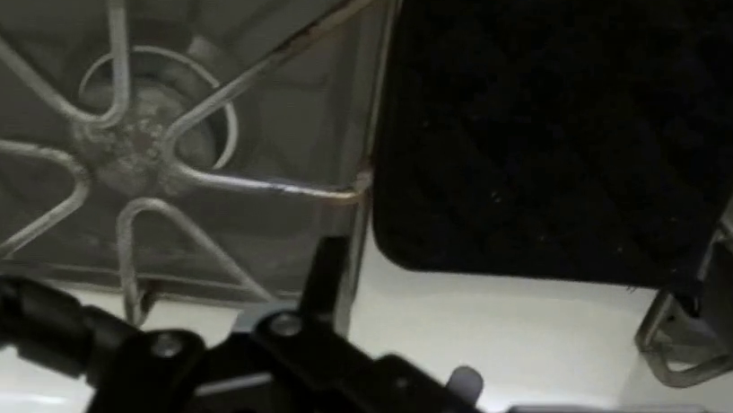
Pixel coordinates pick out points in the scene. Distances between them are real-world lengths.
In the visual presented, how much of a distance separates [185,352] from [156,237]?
0.900 ft

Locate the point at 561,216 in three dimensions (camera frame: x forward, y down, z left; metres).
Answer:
(0.320, 0.005, -0.096)

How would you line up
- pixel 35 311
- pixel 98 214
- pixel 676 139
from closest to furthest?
1. pixel 35 311
2. pixel 676 139
3. pixel 98 214

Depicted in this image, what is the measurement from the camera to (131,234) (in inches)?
12.34

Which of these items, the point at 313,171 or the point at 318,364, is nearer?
the point at 318,364

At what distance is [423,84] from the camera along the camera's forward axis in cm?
28.7

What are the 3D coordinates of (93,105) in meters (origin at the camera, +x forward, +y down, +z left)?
(0.313, -0.047, 0.126)

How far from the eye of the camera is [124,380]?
0.334ft

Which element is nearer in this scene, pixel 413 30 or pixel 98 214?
pixel 413 30

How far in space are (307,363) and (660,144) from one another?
0.804 ft

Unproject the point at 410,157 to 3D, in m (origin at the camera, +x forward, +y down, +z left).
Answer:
(0.307, -0.023, -0.021)

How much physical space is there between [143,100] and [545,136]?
182 millimetres

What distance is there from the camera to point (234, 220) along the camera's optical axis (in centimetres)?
36.4

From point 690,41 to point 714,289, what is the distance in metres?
0.16

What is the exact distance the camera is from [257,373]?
11.2cm

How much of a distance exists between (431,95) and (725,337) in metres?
0.17

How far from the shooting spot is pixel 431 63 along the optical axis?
11.08 inches

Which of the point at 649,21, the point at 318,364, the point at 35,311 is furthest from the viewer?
the point at 649,21

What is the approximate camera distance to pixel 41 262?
0.38 m

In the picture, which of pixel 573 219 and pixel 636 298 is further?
pixel 636 298

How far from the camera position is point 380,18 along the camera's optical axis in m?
0.29

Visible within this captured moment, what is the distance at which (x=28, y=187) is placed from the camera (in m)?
0.35

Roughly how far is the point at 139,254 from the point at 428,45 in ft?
0.68
